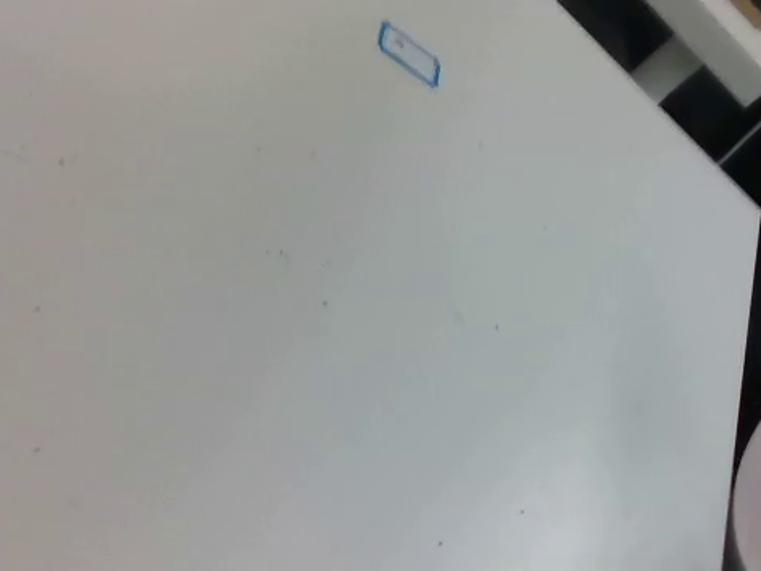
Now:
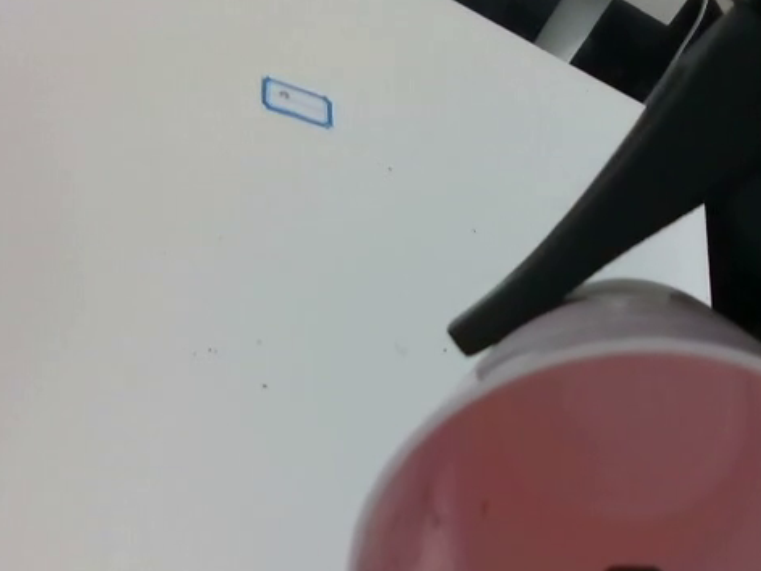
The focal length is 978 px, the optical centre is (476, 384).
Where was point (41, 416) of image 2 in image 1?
[110, 260]
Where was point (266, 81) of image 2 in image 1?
[385, 26]
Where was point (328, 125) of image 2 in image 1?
[433, 84]
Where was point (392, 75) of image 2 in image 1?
[500, 60]
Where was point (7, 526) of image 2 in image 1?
[54, 353]
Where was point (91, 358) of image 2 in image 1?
[169, 222]
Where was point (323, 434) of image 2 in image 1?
[371, 366]
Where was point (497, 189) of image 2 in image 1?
[574, 195]
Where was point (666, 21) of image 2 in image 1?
[744, 104]
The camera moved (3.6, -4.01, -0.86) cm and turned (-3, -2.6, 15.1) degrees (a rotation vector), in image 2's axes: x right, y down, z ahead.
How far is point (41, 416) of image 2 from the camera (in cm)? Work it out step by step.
Same point in image 1: (110, 260)
Lens distortion: small
With the camera's turn undone = (110, 260) rotated by (3, 2.6, -15.1) degrees = (132, 304)
Parallax in y = 304 − 416 = -112 px
Pixels from centre = 304 − 384 = -80 px
Depth = (focal length × move down − pixels from centre × move ahead) ÷ parallax = (978 × (-4.01) − (-80) × (-0.86)) ÷ (-112) = (-3921.78 − 68.8) ÷ (-112) = -3990.58 ÷ (-112) = 35.6 cm
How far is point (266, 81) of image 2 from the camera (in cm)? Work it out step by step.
Same point in image 1: (385, 26)
Lens distortion: small
With the camera's turn undone = (385, 26) rotated by (3, 2.6, -15.1) degrees = (330, 1)
Parallax in y = 1 − 81 = -80 px
Pixels from centre = 1 − 384 = -383 px
Depth = (focal length × move down − pixels from centre × move ahead) ÷ parallax = (978 × (-4.01) − (-383) × (-0.86)) ÷ (-80) = (-3921.78 − 329.38) ÷ (-80) = -4251.16 ÷ (-80) = 53.1 cm
